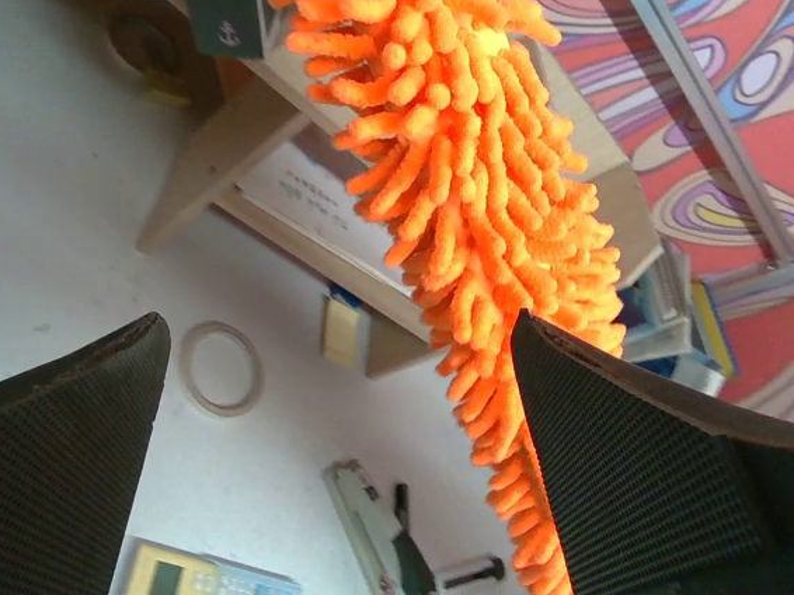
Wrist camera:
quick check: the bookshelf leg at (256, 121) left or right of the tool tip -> Left.
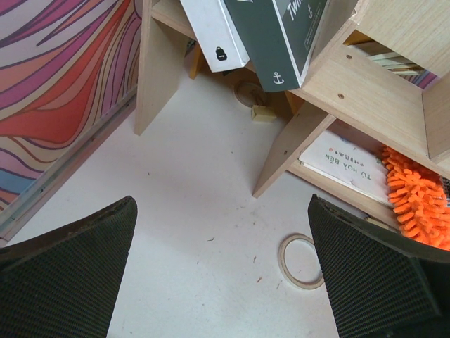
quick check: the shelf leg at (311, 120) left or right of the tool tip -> Right.
